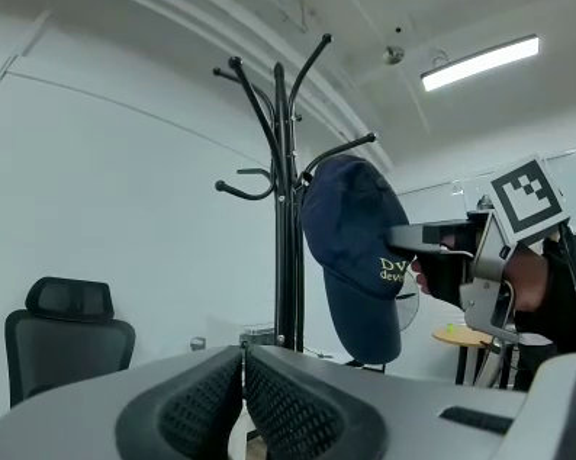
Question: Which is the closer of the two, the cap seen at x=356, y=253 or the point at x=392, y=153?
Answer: The nearer one is the cap seen at x=356, y=253.

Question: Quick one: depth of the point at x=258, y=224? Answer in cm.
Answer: Approximately 177.8 centimeters.

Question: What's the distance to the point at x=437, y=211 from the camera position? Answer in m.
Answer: Approximately 2.895 meters.

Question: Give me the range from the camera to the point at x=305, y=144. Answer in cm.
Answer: Roughly 267.9 centimeters from the viewpoint.

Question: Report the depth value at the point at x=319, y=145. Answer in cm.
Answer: The point at x=319, y=145 sits about 299.0 centimeters away.

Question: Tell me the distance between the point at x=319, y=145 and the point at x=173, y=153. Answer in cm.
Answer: The distance is about 218.6 centimeters.

